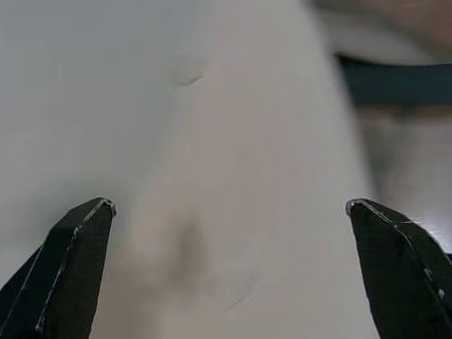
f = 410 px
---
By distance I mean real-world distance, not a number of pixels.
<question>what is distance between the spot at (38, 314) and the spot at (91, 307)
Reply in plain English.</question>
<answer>Around 0.9 inches.</answer>
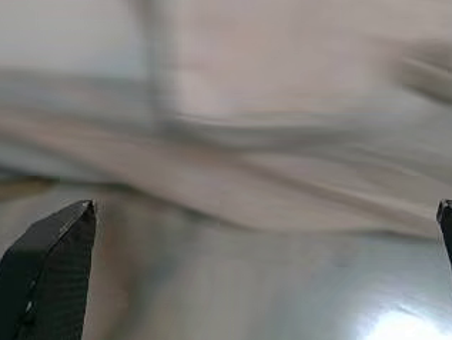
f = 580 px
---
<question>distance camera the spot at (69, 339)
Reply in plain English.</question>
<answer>The depth is 3.6 inches.</answer>
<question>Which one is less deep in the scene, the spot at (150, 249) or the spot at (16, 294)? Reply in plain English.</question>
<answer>Should be the spot at (16, 294).</answer>
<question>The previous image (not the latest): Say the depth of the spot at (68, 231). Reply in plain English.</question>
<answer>The camera is 3.3 inches from the spot at (68, 231).</answer>
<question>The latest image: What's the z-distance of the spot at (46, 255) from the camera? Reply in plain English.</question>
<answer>About 3.4 inches.</answer>
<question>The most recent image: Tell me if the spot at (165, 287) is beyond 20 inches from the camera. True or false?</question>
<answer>true</answer>
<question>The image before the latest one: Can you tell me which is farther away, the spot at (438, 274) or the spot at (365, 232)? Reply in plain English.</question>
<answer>The spot at (365, 232), I'd say.</answer>
